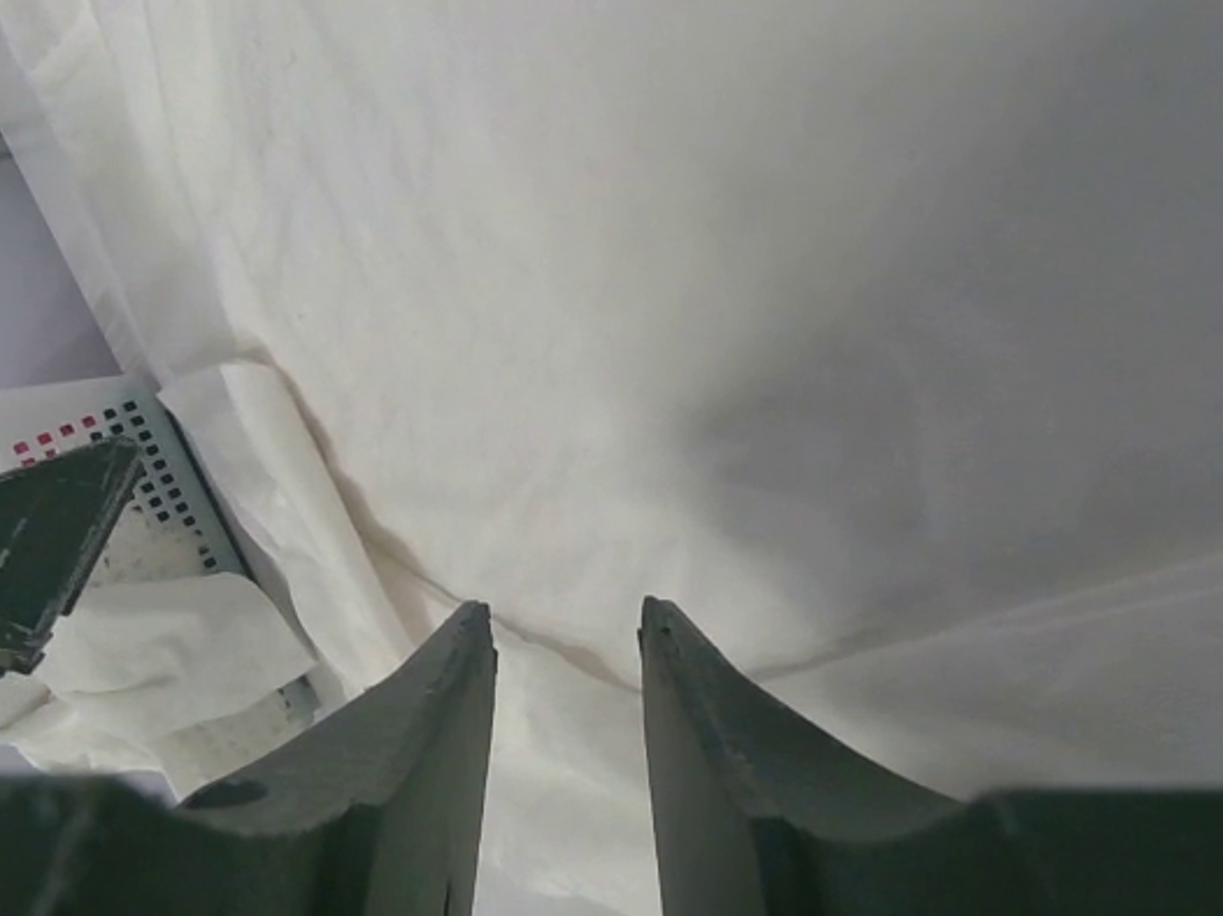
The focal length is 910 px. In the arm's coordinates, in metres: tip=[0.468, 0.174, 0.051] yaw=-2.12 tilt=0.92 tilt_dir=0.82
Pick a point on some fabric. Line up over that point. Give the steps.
Fabric: pixel (840, 294)
Going straight down, the gripper lands at: (707, 536)
Offset right in the picture ≈ 0.018 m
Offset up in the picture ≈ 0.057 m
Picture right, in the arm's axes = (cos(yaw), sin(yaw)) = (cos(-2.12), sin(-2.12)) = (-0.522, -0.853)
Picture up, in the arm's axes = (-sin(yaw), cos(yaw)) = (0.853, -0.522)
Move = offset right × picture right + offset up × picture up = 0.018 × (-0.522, -0.853) + 0.057 × (0.853, -0.522) = (0.039, -0.045) m
Goal = tip + move = (0.468, 0.174) + (0.039, -0.045) = (0.507, 0.129) m
Length of the move = √(0.039² + (-0.045)²) = 0.060 m
Already lined up (within 0.02 m)? 0.060 ≥ 0.02, so no
